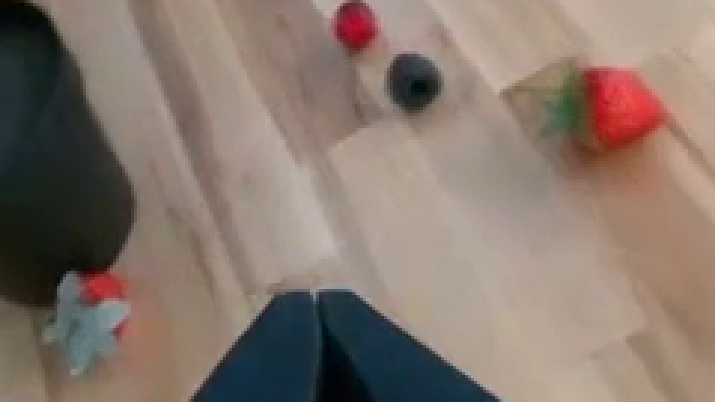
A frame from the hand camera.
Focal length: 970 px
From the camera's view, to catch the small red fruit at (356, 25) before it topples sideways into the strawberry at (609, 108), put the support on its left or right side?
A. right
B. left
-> A
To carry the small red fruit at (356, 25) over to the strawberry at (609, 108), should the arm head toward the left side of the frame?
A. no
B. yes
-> A
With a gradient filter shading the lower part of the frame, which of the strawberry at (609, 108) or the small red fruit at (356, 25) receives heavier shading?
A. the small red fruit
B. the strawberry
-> B
